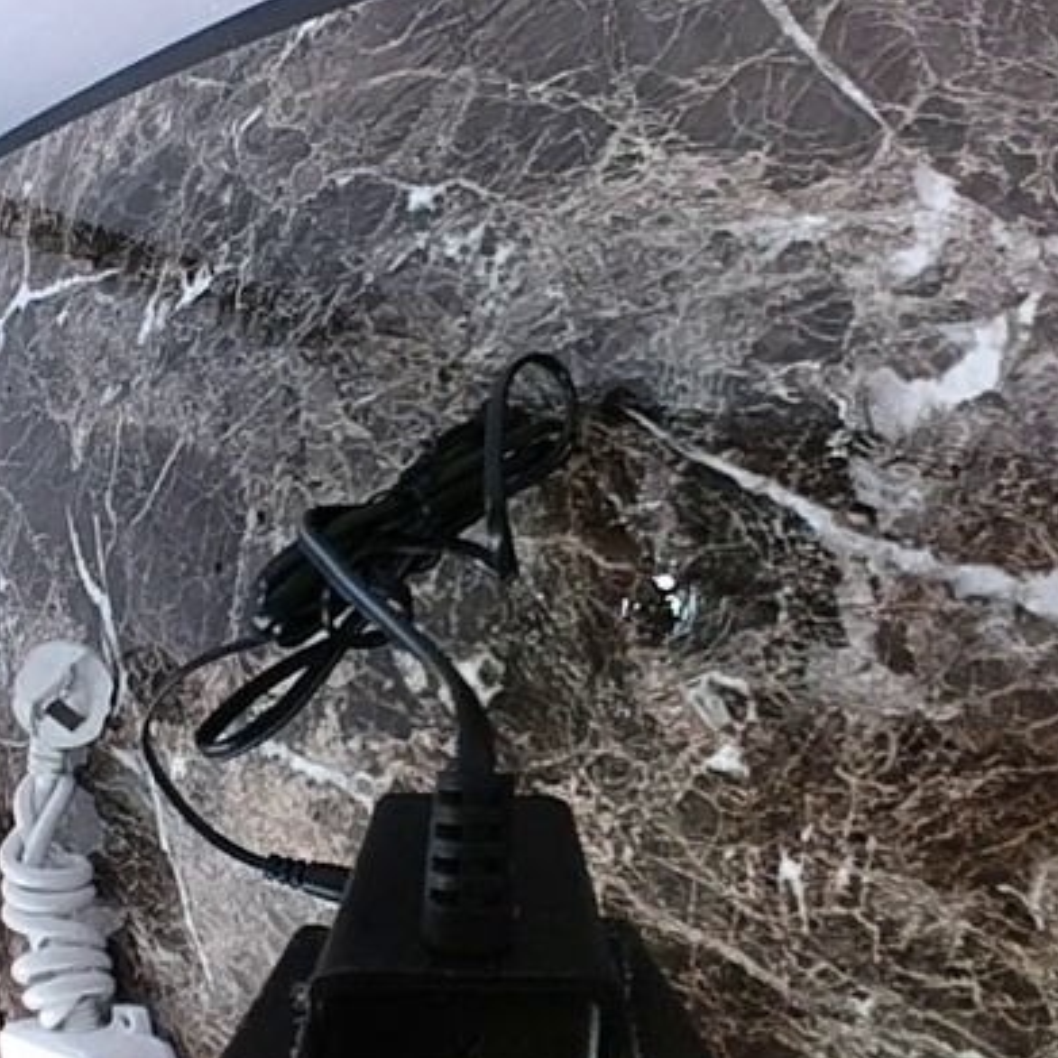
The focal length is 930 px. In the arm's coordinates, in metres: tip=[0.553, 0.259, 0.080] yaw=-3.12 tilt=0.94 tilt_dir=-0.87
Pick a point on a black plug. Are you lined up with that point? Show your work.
Black plug: at (458, 883)
Going straight down, the gripper lands at: (710, 875)
Error right in the image ≈ 0.008 m (measured in the arm's xy plane; from this camera angle, the point appears left of the landing spot)
Error up in the image ≈ 0.012 m
Image right, in the arm's axes = (cos(yaw), sin(yaw)) = (cos(-3.12), sin(-3.12)) = (-1.000, -0.022)
Image up, in the arm's axes = (-sin(yaw), cos(yaw)) = (0.022, -1.000)
Move = error right · image right + error up · image up = 0.008 · (-1.000, -0.022) + 0.012 · (0.022, -1.000) = (-0.008, -0.012) m
Goal = tip + move = (0.553, 0.259) + (-0.008, -0.012) = (0.545, 0.247) m
Length of the move = √((-0.008)² + (-0.012)²) = 0.014 m
Lined up (within 0.02 m)? 0.014 < 0.02, so yes
